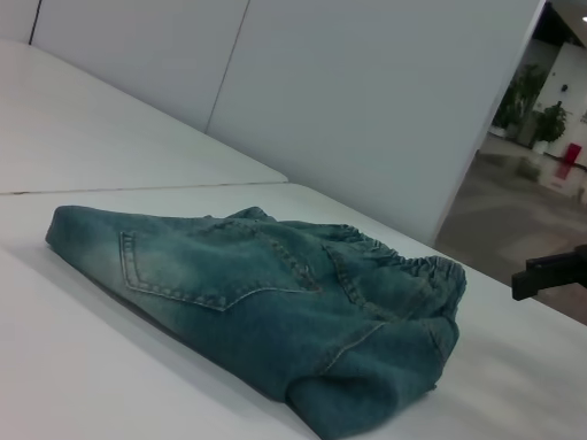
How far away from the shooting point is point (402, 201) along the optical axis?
954 millimetres

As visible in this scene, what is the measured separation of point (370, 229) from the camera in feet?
2.908

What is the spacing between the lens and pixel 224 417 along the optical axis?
0.379 m

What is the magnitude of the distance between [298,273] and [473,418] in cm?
15.5

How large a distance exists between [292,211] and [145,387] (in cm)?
47.5

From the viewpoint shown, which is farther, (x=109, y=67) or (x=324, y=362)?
(x=109, y=67)

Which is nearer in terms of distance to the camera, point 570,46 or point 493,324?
point 493,324

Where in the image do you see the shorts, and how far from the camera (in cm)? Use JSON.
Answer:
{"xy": [271, 305], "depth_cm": 42.7}

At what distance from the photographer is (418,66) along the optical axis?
36.62 inches

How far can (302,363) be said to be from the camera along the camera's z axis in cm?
41.1

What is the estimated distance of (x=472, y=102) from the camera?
901 mm

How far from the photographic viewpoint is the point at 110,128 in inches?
35.41

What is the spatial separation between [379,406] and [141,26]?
2.887 ft

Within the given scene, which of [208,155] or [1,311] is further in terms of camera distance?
[208,155]

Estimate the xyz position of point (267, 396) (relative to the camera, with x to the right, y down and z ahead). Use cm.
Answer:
(-1.6, 10.5, 41.5)

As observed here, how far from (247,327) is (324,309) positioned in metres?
0.075

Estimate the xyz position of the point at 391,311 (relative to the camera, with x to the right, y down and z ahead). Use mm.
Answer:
(73, 69, 529)

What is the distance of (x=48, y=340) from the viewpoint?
0.386 meters
